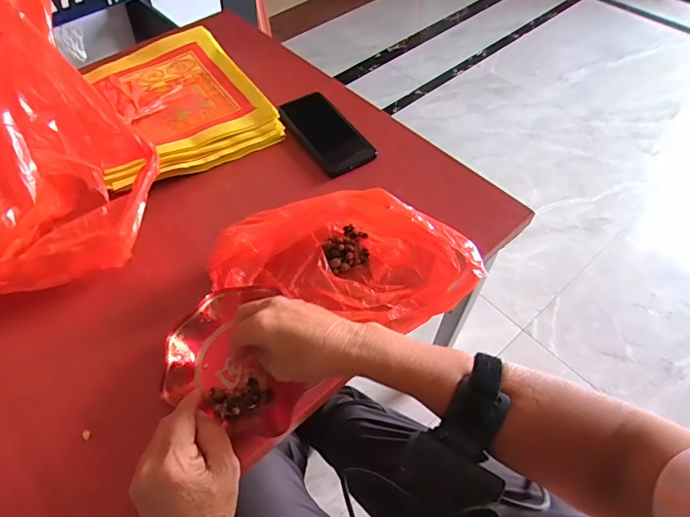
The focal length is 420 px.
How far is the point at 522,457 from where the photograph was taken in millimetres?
302

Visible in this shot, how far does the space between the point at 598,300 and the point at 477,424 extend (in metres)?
0.938

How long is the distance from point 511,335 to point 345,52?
1.267 metres

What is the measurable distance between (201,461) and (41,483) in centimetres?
15.4

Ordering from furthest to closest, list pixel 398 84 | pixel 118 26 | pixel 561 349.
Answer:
pixel 398 84 > pixel 118 26 > pixel 561 349

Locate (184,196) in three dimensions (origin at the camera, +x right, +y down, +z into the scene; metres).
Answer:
(-0.201, -0.078, 0.524)

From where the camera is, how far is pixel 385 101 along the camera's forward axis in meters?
1.525

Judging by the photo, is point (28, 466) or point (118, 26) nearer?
point (28, 466)

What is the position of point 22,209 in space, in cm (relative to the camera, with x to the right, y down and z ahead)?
(-31.5, -4.8, 40.9)

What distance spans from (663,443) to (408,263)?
257 mm

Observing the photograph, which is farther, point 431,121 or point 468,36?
point 468,36

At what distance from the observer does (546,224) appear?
1195mm

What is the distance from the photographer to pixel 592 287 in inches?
42.47

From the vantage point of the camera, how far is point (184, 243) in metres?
0.486

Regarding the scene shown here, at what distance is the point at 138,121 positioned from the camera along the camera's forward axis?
0.558 metres

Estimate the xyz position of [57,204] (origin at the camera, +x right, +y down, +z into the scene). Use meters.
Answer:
(-0.304, -0.057, 0.443)

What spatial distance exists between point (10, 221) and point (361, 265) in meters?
0.345

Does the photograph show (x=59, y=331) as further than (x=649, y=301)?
No

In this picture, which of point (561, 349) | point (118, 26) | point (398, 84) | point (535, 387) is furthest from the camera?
point (398, 84)

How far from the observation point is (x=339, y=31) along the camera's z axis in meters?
1.752

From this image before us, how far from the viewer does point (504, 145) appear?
139.3 centimetres

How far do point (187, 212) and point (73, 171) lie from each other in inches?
4.78

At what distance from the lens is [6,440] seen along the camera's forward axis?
36.7 centimetres
